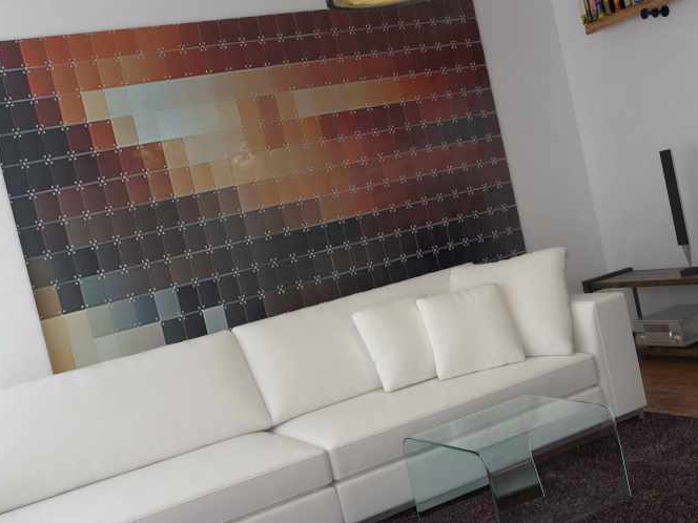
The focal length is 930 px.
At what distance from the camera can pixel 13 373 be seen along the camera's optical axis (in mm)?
4355

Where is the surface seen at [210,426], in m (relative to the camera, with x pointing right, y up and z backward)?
(-0.55, -0.67, -3.80)

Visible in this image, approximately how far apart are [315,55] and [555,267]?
1.82m

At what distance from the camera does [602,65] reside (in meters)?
5.51

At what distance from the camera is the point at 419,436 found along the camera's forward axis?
11.1ft

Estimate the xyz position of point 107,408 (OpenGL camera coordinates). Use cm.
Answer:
(-94, -57, -371)

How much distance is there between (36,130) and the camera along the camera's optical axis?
175 inches

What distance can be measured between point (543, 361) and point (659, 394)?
3.03 ft

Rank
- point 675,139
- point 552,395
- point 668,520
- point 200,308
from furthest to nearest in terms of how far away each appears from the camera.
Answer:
point 675,139, point 200,308, point 552,395, point 668,520

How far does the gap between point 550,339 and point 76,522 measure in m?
2.04

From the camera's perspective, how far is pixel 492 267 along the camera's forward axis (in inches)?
173

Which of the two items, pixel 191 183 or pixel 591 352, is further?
pixel 191 183

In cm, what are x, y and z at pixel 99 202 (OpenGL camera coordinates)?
(-119, 28, -455)

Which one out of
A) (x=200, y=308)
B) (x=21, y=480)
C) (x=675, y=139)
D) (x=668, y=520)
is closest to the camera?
(x=668, y=520)

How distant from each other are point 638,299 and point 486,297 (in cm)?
197

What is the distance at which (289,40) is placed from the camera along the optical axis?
501 centimetres

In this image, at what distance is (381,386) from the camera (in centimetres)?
415

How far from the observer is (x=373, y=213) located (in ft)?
17.0

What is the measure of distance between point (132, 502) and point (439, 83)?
312 cm

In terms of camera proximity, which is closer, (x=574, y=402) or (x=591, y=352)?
(x=574, y=402)

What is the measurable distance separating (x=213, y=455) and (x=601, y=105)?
3321mm

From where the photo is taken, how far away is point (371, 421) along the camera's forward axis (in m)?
3.60

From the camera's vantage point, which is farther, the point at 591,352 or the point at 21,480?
the point at 591,352
